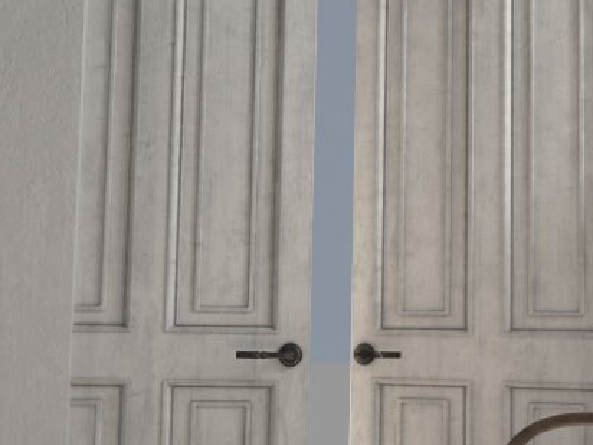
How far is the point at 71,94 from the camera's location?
438cm

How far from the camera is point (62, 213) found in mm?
4349

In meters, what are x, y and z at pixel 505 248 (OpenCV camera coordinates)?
(0.73, 0.09, 4.40)

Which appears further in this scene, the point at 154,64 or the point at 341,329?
the point at 341,329

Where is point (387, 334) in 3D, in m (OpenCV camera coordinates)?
(0.33, 0.40, 4.58)

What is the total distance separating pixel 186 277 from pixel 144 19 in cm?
89

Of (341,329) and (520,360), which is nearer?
(520,360)

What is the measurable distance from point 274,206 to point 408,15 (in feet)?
3.04

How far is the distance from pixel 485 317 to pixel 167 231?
1.13 m

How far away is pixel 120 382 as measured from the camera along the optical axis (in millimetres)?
4305

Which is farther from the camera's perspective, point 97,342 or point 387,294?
point 387,294

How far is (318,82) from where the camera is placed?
45.0 m

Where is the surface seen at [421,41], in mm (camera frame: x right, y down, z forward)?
(456, -665, 4642)

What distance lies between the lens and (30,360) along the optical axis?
4313 millimetres

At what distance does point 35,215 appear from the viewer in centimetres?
436

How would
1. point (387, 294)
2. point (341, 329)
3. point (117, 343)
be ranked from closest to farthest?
point (117, 343), point (387, 294), point (341, 329)

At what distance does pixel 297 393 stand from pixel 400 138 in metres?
1.02

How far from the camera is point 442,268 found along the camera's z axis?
4.53m

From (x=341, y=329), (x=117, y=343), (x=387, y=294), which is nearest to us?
(x=117, y=343)

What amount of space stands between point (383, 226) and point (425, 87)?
531mm

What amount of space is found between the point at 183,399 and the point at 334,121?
135ft

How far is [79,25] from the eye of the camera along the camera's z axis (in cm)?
440

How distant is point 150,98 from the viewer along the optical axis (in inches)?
172
